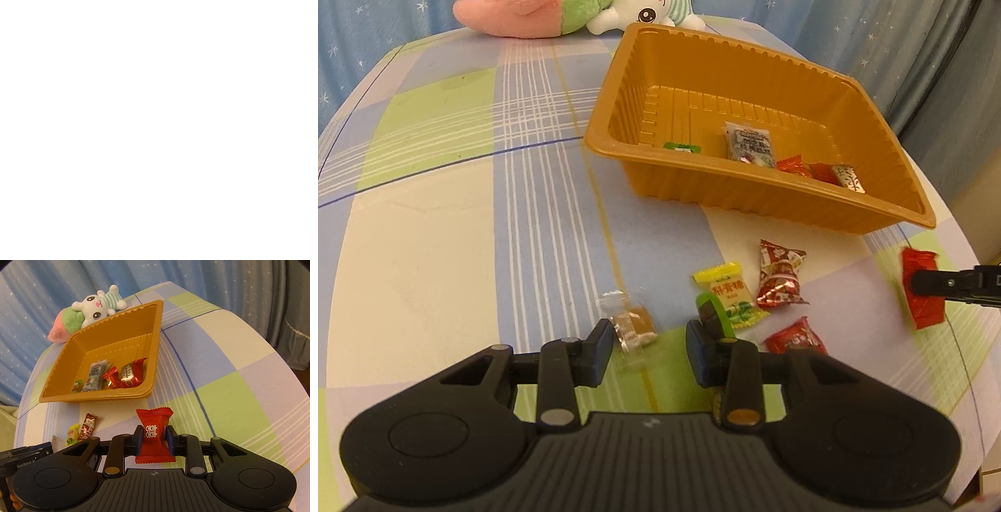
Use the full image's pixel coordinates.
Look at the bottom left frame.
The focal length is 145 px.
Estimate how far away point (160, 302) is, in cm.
24.0
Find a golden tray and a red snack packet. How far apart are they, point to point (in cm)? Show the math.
Golden tray: pixel (96, 398), depth ≈ 17.8 cm
Red snack packet: pixel (154, 421), depth ≈ 14.1 cm
Gap across the image ≈ 7.7 cm
Depth gap = 17.8 - 14.1 = 3.7 cm
Distance = √(gap across the image² + depth gap²) = √(7.7² + 3.7²) = 8.5 cm
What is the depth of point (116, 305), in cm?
44.9
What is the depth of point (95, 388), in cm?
25.4
